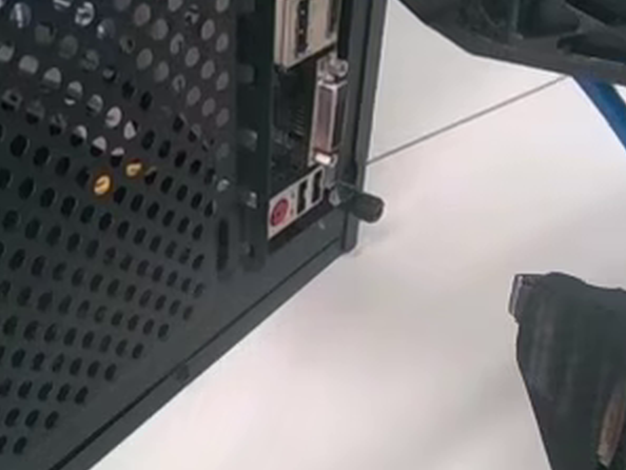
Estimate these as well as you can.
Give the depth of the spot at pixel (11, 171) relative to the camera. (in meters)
Approximately 0.166 meters.

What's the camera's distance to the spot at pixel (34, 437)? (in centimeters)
The depth is 20.9 centimeters.

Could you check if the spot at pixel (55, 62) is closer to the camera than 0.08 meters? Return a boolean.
False

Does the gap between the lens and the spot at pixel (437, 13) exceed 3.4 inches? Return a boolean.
True

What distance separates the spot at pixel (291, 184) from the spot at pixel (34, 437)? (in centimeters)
Close to 11.4 centimeters.

